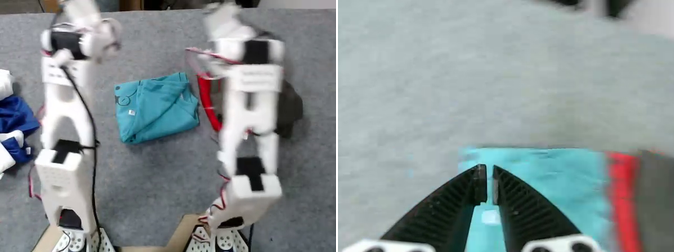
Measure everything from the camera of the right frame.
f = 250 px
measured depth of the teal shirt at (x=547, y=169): 0.301 meters
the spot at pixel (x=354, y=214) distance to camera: 0.256 meters
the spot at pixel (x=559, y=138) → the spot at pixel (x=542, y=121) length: 0.030 meters
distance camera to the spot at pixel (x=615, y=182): 0.323 meters
